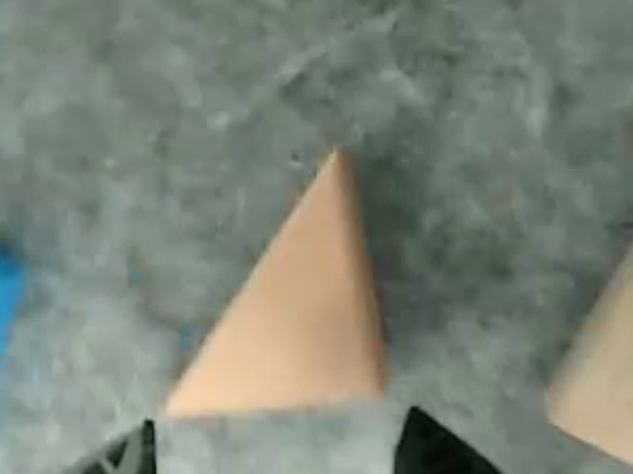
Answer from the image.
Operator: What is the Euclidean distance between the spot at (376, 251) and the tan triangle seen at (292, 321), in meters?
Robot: About 0.017 m.
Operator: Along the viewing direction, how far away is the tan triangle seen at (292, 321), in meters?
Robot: About 0.148 m.
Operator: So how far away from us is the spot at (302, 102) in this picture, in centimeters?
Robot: About 14.8 cm.
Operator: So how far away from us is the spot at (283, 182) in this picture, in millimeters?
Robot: About 151 mm.
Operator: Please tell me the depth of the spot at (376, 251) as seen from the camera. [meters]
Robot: About 0.150 m.
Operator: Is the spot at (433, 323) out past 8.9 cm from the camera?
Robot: Yes.
